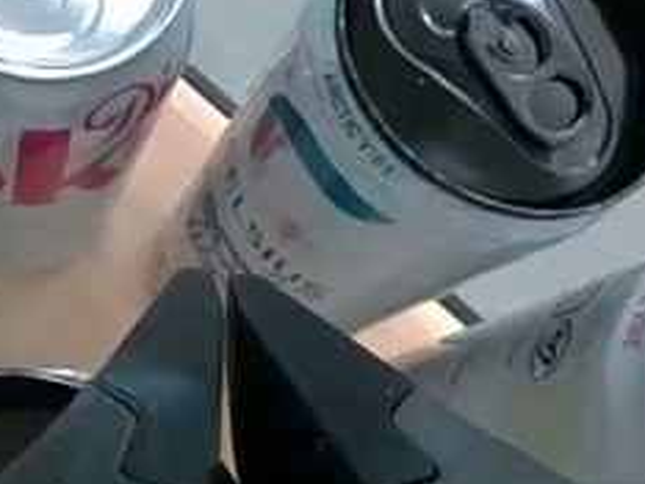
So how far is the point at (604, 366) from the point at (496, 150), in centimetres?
~3.4 cm.

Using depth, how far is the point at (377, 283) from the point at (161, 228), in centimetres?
~12.2 cm.

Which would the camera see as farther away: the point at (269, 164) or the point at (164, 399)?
The point at (269, 164).

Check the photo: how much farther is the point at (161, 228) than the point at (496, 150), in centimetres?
~13.8 cm.

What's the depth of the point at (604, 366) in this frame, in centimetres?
~13.6 cm.

